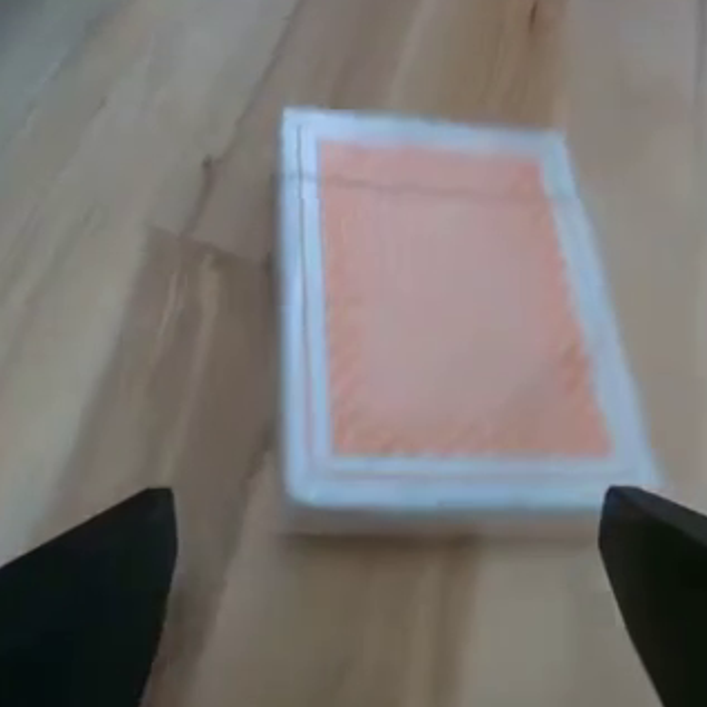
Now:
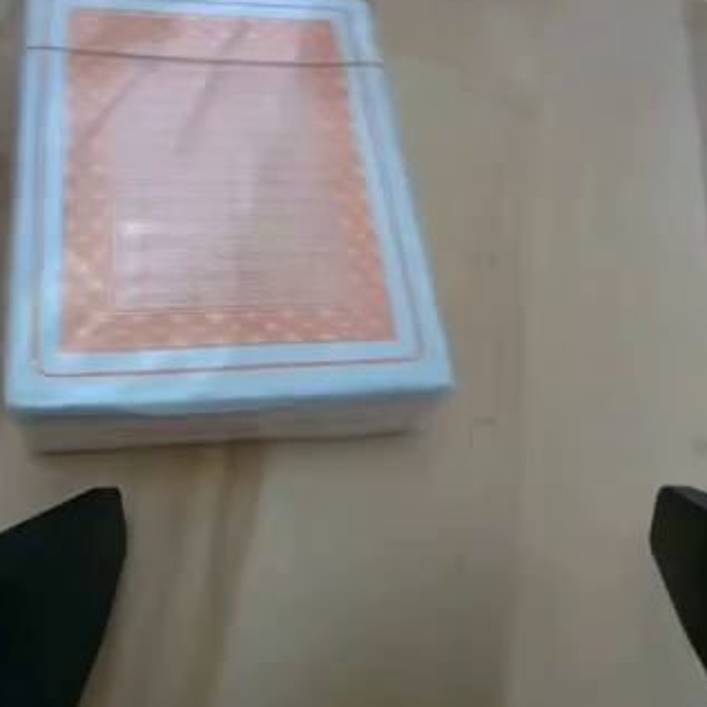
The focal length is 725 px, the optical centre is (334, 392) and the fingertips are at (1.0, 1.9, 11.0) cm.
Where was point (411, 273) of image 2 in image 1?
[620, 398]
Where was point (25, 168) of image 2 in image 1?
[293, 288]
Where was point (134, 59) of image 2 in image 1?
[373, 189]
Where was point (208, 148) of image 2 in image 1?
[440, 274]
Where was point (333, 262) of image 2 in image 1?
[551, 383]
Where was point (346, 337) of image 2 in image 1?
[566, 454]
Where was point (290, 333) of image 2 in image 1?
[518, 448]
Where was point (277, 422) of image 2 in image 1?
[498, 526]
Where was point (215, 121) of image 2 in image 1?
[443, 249]
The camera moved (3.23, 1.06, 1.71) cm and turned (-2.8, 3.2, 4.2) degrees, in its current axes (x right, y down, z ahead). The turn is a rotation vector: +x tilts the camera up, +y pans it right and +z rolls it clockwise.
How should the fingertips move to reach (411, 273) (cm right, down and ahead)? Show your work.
Match in image 1: (620, 398)
Lens distortion: small
Without the rotation = (620, 398) rotated by (2.8, -3.2, -4.2) degrees = (573, 344)
Parallax in x = 573 - 411 = 162 px
Pixels from centre = 573 - 334 = 239 px
Depth = (focal length · move right - pixels from centre · move ahead) / parallax = (725 · 3.23 - 239 · 1.71) / 162 = (2341.75 - 408.69) / 162 = 1933.06 / 162 = 11.9 cm
Right of the camera = (x - centre x) · depth / focal length = (411 - 334) · 11.9 / 725 = 1.3 cm
Down from the camera = (y - centre y) · depth / focal length = (273 - 392) · 11.9 / 725 = -2.0 cm
Offset = (right, down, depth) - fingertips = (1.3, -2.0, 11.9) - (1.0, 1.9, 11.0) = (0.3, -3.9, 0.9) cm
Would the fingertips close on that exact spot? no
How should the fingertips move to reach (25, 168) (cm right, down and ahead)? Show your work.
Match in image 1: (293, 288)
Lens distortion: small
Without the rotation = (293, 288) rotated by (2.8, -3.2, -4.2) degrees = (243, 256)
Parallax in x = 243 - 25 = 218 px
Pixels from centre = 243 - 334 = -91 px
Depth = (focal length · move right - pixels from centre · move ahead) / parallax = (725 · 3.23 - (-91) · 1.71) / 218 = (2341.75 - (-155.61)) / 218 = 2497.36 / 218 = 11.5 cm
Right of the camera = (x - centre x) · depth / focal length = (25 - 334) · 11.5 / 725 = -4.9 cm
Down from the camera = (y - centre y) · depth / focal length = (168 - 392) · 11.5 / 725 = -3.6 cm
Offset = (right, down, depth) - fingertips = (-4.9, -3.6, 11.5) - (1.0, 1.9, 11.0) = (-5.9, -5.5, 0.5) cm
Would the fingertips close on that exact spot? no
